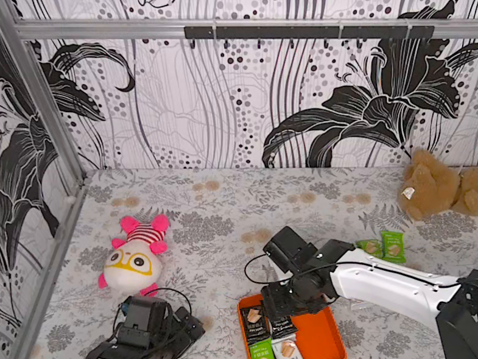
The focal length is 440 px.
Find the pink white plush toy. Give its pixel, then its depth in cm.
(133, 263), 96.1 cm
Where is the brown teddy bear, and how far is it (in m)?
(431, 189), 1.069 m
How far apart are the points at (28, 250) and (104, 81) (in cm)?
43.2
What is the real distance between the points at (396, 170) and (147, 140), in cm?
68.8
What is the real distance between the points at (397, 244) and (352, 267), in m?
0.473
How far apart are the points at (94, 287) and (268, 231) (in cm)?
42.7
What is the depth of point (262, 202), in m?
1.173
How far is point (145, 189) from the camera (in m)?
1.205
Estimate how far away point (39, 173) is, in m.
1.080
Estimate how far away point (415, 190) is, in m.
1.076
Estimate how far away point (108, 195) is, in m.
1.190
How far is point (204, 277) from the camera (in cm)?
103.3
